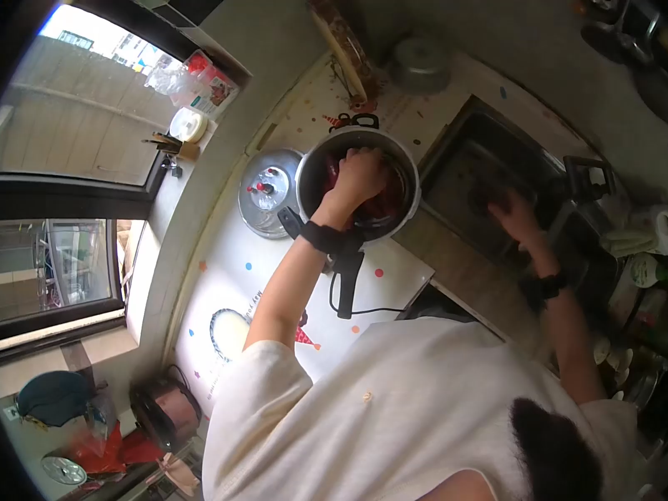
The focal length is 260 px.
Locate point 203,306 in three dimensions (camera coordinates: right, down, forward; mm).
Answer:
(-441, 180, 771)

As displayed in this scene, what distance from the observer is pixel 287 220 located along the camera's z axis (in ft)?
2.05

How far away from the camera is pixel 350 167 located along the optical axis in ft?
1.33

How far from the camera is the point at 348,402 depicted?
0.21m

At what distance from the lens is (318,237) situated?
0.55m

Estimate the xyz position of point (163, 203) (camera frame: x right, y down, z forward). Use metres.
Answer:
(-0.467, -0.132, 0.581)

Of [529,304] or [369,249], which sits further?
[369,249]

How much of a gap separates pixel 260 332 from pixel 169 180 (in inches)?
20.84

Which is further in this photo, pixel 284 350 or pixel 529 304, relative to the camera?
pixel 529 304

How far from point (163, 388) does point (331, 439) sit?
103.5cm

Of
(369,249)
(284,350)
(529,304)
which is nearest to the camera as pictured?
(284,350)

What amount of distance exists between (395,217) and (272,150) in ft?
1.33

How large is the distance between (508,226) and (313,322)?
50.9cm

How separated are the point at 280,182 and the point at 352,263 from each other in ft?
0.94

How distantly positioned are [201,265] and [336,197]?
59.0 cm

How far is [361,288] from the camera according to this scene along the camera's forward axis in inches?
23.05

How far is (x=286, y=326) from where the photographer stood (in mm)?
335

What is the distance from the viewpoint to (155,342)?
2.476 feet

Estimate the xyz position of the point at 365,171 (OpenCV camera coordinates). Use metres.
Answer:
(0.049, -0.128, 0.401)

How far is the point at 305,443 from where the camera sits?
160mm

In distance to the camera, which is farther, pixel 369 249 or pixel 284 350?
pixel 369 249

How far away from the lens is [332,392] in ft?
0.73

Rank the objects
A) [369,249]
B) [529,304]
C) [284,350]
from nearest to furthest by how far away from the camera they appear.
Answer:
[284,350] → [529,304] → [369,249]
